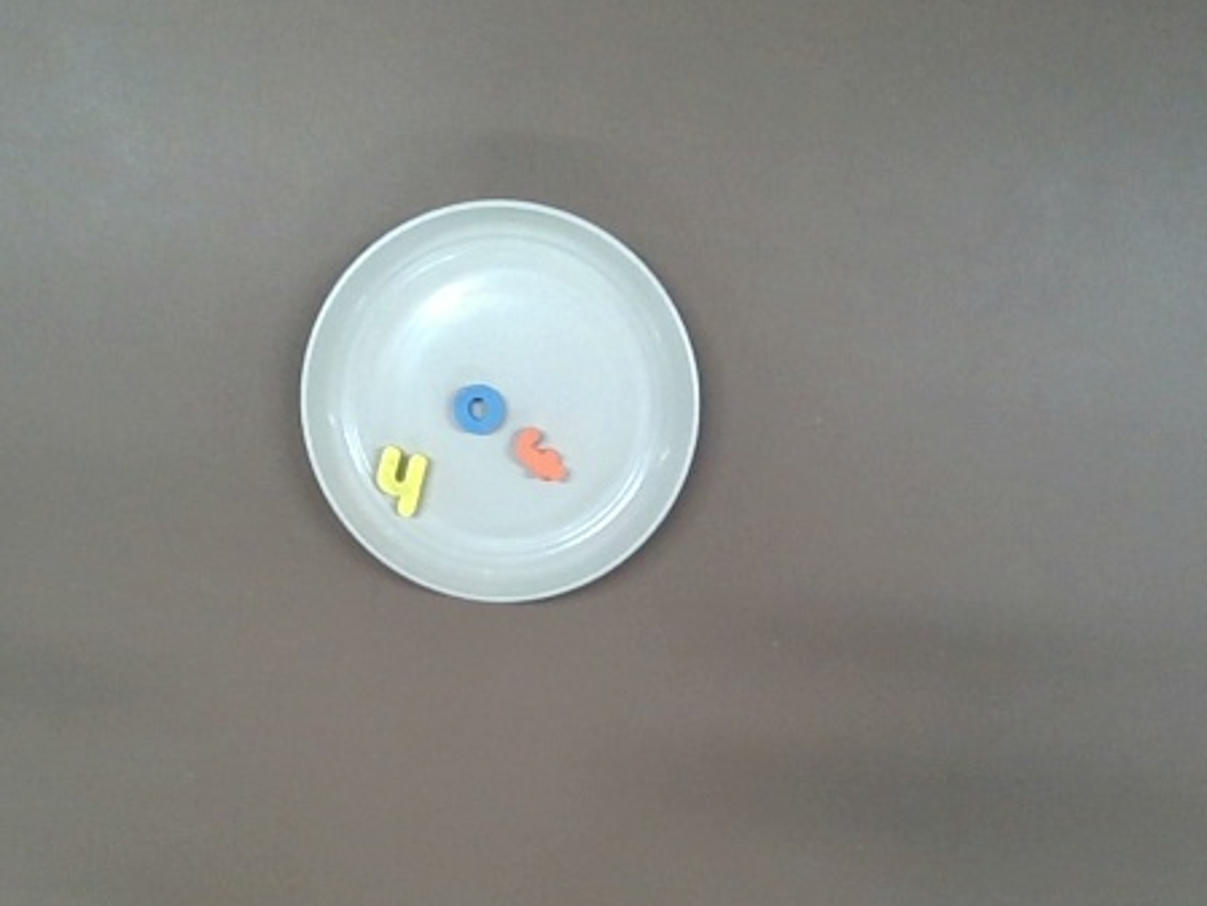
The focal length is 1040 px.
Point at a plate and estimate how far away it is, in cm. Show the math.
Pixel: (501, 364)
Edge pixels: (500, 202), (500, 600)
Apparent size = 600 - 202 = 398 px
Physical size: about 19.9 cm
Depth = focal length * physical size / apparent size = 1040 * 19.9 / 398 = 52.0 cm
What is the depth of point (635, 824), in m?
0.595
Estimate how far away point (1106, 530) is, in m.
0.557
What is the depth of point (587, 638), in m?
0.571
